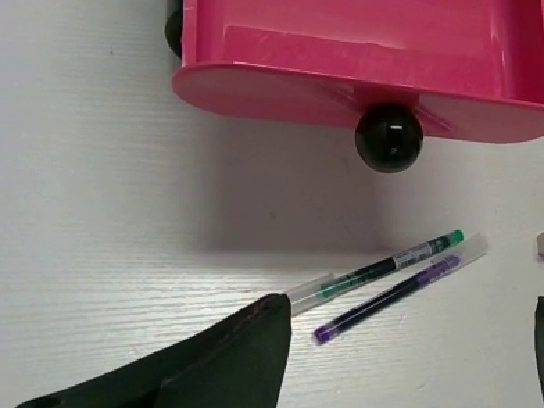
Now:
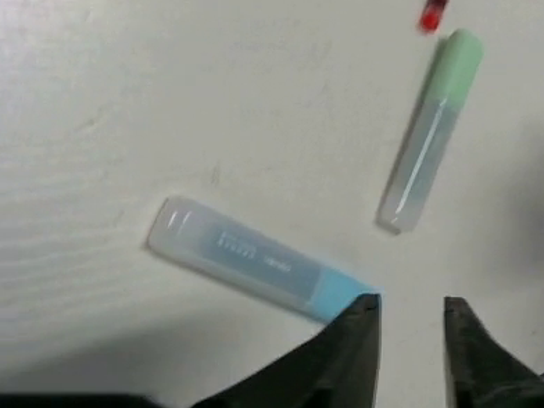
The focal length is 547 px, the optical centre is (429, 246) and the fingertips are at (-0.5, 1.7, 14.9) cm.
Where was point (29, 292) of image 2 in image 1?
out of view
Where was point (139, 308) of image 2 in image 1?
out of view
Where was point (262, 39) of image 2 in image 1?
[508, 330]
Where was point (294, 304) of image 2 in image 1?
out of view
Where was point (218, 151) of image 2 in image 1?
[487, 400]
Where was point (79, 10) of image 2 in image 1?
[418, 329]
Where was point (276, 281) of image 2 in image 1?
out of view
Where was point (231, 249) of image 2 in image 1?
out of view
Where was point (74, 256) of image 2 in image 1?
out of view
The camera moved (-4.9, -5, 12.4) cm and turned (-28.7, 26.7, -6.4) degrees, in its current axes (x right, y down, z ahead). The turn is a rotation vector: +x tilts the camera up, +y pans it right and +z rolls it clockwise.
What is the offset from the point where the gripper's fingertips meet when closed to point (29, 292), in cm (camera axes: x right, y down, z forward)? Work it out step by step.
In image 1: out of view, so can't triangulate
Depth by eye ~ 18.0 cm
Right of the camera ~ -13.4 cm
Down from the camera ~ 1.5 cm
From the fingertips = (right, down, depth) - fingertips = (-13.4, 1.5, 18.0) - (-0.5, 1.7, 14.9) = (-12.9, -0.2, 3.1) cm
Between the fingers? no
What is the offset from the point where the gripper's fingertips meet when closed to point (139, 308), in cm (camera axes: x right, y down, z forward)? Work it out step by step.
In image 1: out of view, so can't triangulate
Depth by eye ~ 20.7 cm
Right of the camera = (x - centre x) * depth / focal length = (139 - 429) * 20.7 / 547 = -11.0 cm
Down from the camera = (y - centre y) * depth / focal length = (308 - 246) * 20.7 / 547 = 2.3 cm
From the fingertips = (right, down, depth) - fingertips = (-11.0, 2.3, 20.7) - (-0.5, 1.7, 14.9) = (-10.5, 0.6, 5.8) cm
Between the fingers? no
